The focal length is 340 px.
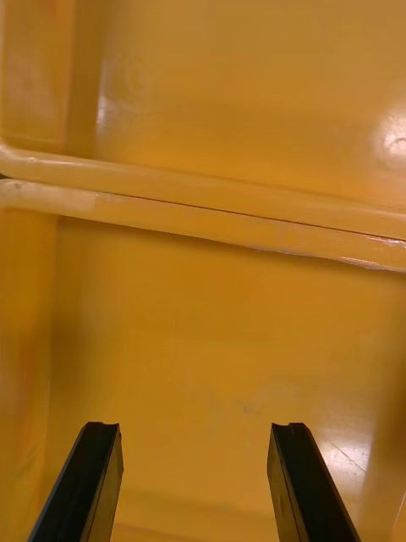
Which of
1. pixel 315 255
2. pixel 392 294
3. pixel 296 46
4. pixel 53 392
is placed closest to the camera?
pixel 315 255

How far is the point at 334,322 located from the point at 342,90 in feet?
0.518

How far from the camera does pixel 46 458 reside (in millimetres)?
284

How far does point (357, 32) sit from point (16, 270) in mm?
258

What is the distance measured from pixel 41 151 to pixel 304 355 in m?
0.226

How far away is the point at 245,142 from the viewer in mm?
224

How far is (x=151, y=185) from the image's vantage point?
0.172 metres

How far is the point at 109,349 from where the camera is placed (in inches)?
10.21

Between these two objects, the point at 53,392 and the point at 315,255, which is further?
the point at 53,392

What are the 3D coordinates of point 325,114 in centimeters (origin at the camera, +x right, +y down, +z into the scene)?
(8.5, -10.2, 21.7)

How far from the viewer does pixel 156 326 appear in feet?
0.831

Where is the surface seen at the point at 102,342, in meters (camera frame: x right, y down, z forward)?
(-0.072, 0.056, 0.259)

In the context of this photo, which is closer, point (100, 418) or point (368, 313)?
point (368, 313)

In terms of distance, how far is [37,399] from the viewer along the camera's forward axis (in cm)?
25.9

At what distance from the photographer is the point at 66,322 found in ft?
0.843

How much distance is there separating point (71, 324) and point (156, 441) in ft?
0.390

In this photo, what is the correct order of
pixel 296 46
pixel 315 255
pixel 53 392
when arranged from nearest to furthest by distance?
pixel 315 255 → pixel 296 46 → pixel 53 392

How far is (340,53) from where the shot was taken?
0.209 metres

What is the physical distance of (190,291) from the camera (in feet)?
0.808

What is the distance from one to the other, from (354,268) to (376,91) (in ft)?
0.382

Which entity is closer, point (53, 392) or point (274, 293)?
point (274, 293)

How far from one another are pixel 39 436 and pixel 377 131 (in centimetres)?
34.2

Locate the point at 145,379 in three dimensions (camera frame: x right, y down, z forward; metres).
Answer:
(-0.039, 0.086, 0.263)
